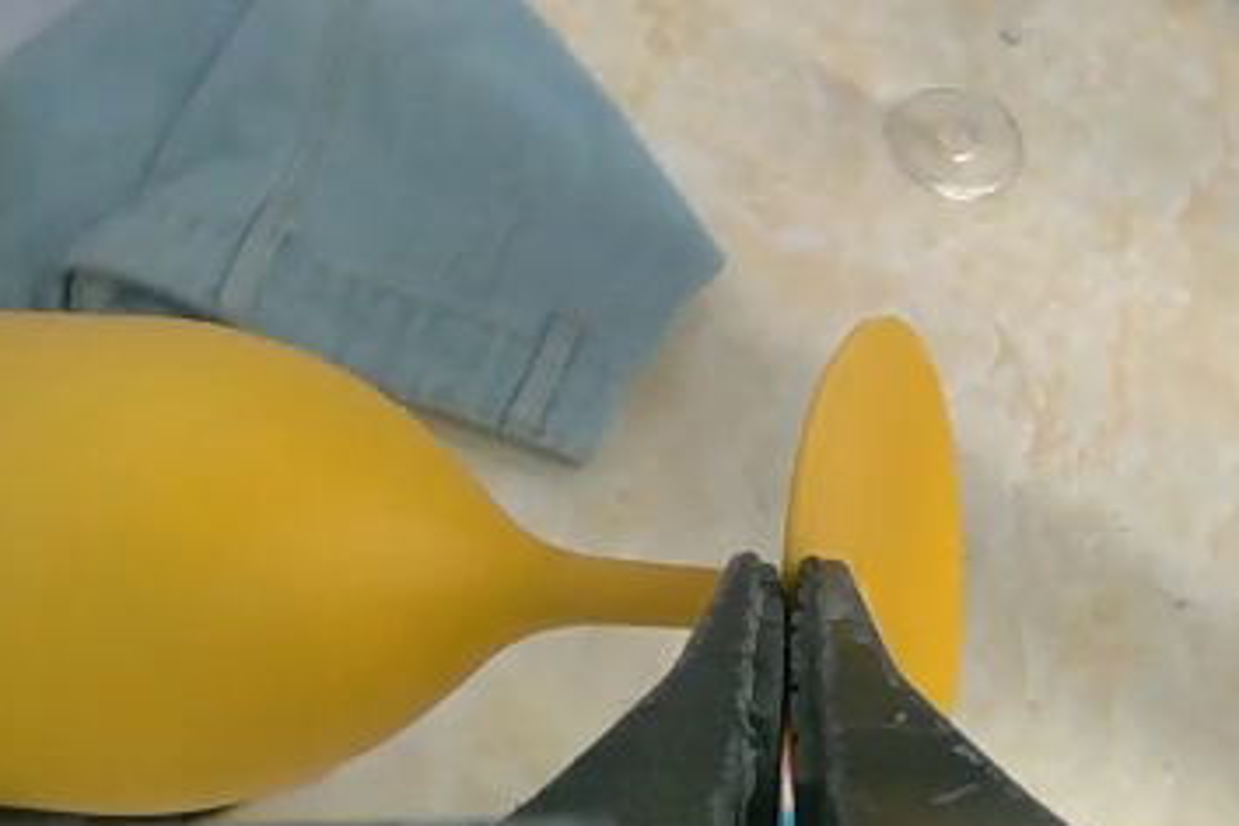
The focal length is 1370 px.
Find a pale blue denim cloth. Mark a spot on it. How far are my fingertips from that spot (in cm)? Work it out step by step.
Where the fingertips would meet: pixel (796, 598), depth ≈ 14.9 cm
Pale blue denim cloth: pixel (316, 138), depth ≈ 57.8 cm
Ahead = object depth − fingertip depth = 57.8 − 14.9 = 42.9 cm
Right of the fingertips ≈ -20.0 cm
Down from the fingertips ≈ -13.9 cm
Distance = √(ahead² + right² + down²) = √(42.9² + (-20.0)² + (-13.9)²) = 49.3 cm
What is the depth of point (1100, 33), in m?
0.736
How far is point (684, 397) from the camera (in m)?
0.596
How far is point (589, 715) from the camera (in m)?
0.531
